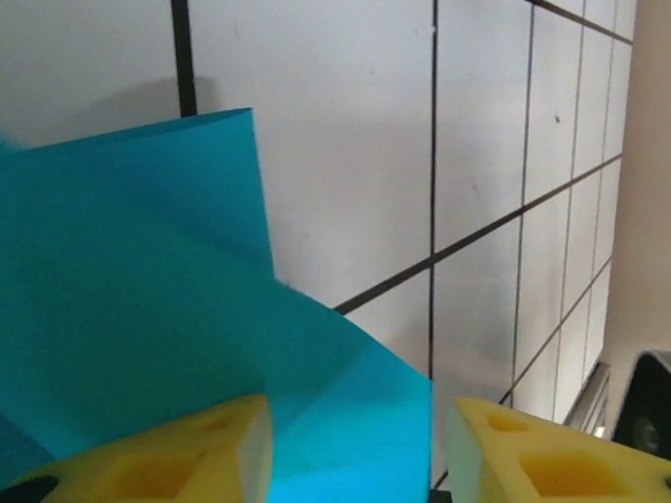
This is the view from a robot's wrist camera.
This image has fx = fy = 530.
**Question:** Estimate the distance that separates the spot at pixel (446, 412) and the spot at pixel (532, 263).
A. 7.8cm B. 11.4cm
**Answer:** B

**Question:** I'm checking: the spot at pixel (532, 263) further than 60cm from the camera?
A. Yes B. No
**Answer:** B

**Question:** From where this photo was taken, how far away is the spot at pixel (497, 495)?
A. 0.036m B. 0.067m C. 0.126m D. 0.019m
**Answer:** B

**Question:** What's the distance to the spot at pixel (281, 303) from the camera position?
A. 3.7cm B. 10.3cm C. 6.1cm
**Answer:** B

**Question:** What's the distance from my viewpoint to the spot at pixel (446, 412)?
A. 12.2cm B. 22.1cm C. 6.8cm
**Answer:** B

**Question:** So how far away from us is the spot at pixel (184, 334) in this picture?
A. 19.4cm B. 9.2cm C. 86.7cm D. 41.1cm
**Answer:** B

